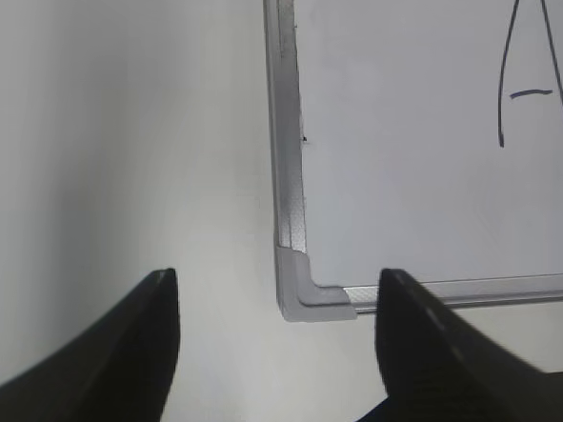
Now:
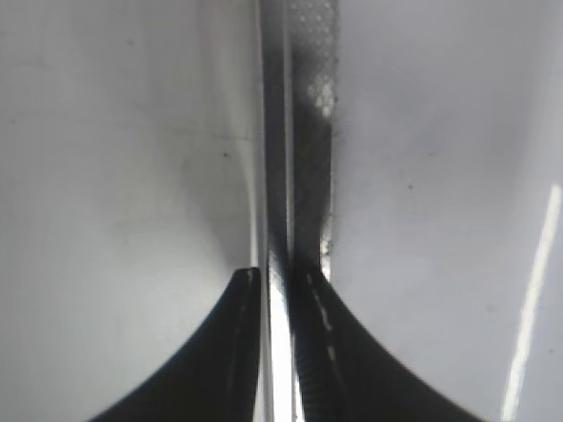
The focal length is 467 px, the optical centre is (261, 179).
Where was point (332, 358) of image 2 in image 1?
on the gripper
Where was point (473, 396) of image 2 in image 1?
[353, 59]
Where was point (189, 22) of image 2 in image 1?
out of view
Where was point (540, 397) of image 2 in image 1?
[383, 60]
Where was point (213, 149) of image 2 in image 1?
out of view
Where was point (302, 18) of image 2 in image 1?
out of view
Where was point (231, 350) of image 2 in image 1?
on the gripper
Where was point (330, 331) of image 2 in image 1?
on the gripper
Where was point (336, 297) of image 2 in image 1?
on the gripper
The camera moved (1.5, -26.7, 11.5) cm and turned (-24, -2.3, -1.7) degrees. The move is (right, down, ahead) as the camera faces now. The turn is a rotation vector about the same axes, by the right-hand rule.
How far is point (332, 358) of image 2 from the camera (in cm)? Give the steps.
Match in image 1: it moves with the camera, so can't triangulate
Depth by eye ≈ 7.9 cm
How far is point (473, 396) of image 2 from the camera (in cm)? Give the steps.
Match in image 1: (353, 59)
Lens distortion: small
Corrected for the turn = (353, 59) rotated by (24, 2.3, 1.7) degrees = (405, -190)
Parallax in y = -190 − 396 = -586 px
Pixels from centre = -190 − 179 = -369 px
Depth = (focal length × move down − pixels from centre × move ahead) / parallax = (467 × (-26.7) − (-369) × 11.5) / (-586) = (-12468.9 − (-4243.5)) / (-586) = -8225.4 / (-586) = 14.0 cm
